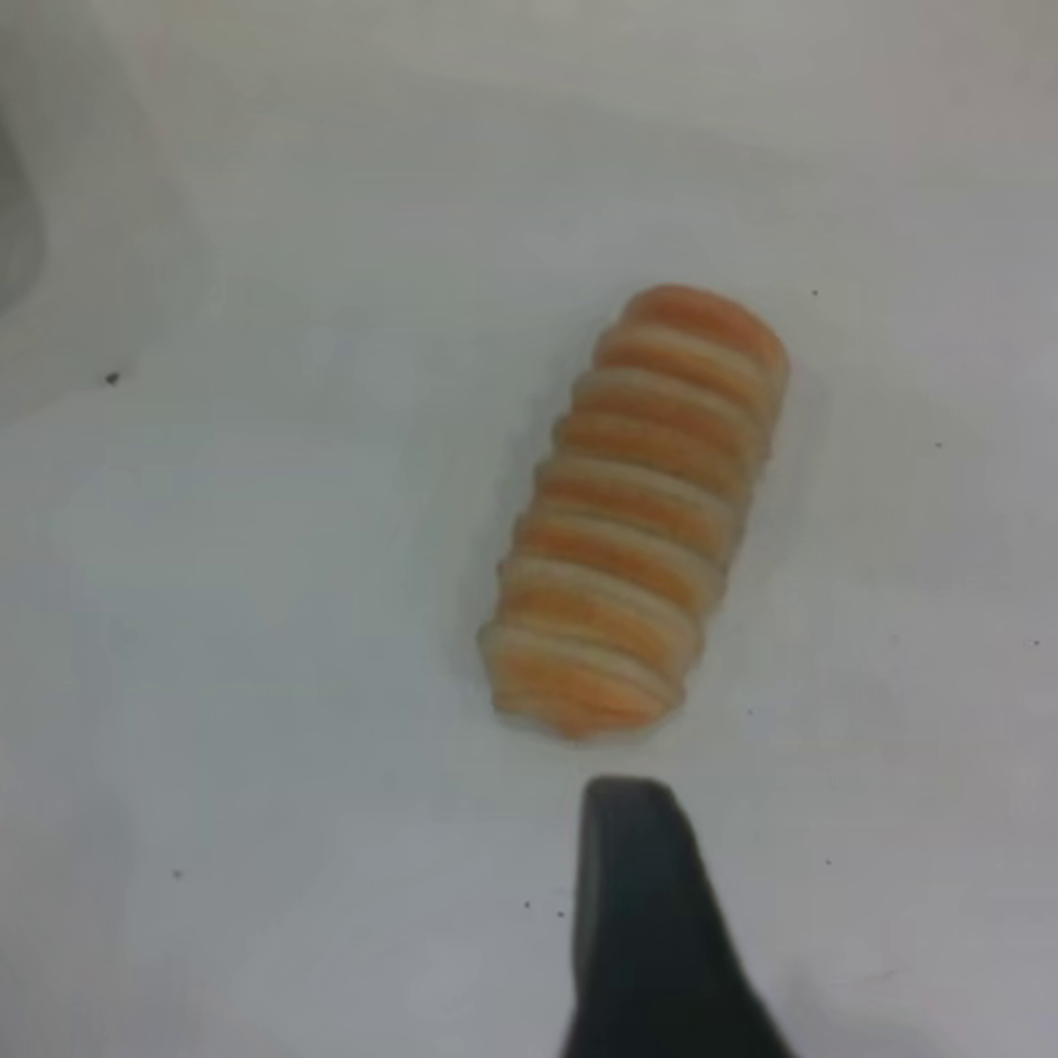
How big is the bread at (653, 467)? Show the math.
True span ≈ 14.3 cm
Endpoints: (553, 733), (718, 296)
Span in the image = √((718 − 553)² + (733 − 296)²) = 467 px
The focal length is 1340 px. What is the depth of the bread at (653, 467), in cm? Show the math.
Distance = focal length × true span / span in the image = 1340 × 14.3 / 467 = 41.0 cm
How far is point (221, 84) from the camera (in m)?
0.52
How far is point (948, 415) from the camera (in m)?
0.43
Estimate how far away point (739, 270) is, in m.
0.46
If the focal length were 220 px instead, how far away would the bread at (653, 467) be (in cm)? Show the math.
Distance = focal length × true span / span in the image = 220 × 14.3 / 467 = 6.7 cm
